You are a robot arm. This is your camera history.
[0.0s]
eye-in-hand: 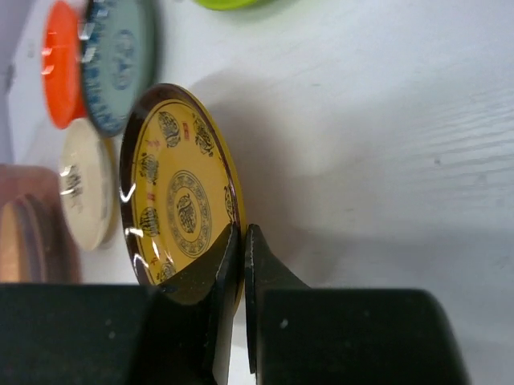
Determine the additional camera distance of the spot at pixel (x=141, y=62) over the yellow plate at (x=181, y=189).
6.8 cm
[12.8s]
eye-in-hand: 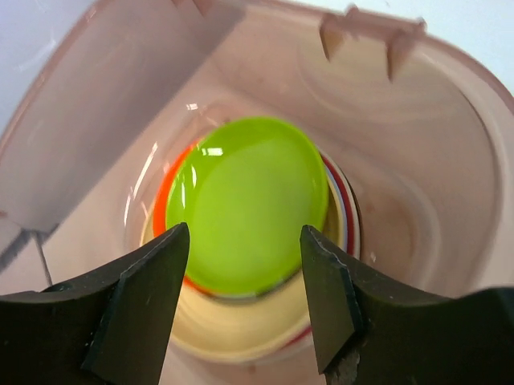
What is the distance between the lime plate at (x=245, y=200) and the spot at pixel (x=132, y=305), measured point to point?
18.5 cm
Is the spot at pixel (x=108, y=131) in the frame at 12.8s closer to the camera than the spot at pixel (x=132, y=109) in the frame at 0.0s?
No
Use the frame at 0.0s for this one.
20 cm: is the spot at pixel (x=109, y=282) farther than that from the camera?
Yes
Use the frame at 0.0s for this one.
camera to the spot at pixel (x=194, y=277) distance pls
8.4 cm
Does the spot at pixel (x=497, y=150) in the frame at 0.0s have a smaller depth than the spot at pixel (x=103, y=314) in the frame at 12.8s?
No
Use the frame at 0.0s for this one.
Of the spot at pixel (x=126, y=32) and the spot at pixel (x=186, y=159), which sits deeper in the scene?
The spot at pixel (x=126, y=32)
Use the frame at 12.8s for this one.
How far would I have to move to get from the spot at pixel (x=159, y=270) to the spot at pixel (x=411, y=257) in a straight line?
22.8 cm
